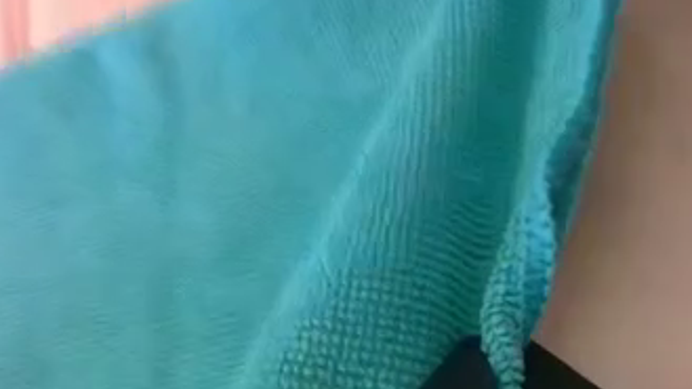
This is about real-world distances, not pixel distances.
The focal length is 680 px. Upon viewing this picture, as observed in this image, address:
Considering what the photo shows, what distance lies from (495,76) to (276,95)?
0.199 ft

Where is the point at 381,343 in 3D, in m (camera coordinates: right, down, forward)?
(0.006, 0.024, 0.109)

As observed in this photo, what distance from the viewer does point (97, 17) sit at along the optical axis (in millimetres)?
215

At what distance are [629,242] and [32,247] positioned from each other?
144mm

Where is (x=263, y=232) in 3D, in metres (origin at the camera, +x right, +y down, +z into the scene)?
(-0.018, 0.009, 0.156)

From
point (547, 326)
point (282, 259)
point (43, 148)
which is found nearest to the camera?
point (547, 326)

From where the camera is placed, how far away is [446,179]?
0.116 meters

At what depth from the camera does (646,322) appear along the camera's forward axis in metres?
0.123

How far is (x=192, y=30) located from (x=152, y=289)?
0.222 ft

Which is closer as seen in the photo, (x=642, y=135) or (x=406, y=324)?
(x=406, y=324)

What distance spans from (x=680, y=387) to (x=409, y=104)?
2.84 inches

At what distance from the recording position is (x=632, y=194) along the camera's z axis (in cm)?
13.3

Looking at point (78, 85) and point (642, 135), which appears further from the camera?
point (78, 85)

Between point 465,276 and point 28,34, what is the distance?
0.566 feet

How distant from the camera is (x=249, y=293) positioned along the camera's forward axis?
0.152 metres

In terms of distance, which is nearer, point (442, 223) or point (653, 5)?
point (442, 223)

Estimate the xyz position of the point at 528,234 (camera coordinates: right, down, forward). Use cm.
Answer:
(3.0, 0.6, 10.8)

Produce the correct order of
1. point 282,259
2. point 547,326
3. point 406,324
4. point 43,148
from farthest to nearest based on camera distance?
point 43,148 → point 282,259 → point 547,326 → point 406,324

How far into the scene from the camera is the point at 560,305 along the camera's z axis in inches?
5.15

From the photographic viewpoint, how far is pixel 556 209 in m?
0.116

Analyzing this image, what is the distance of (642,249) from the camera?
0.128 metres

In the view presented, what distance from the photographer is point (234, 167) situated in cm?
16.6

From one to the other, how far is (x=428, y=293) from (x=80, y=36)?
13.8cm
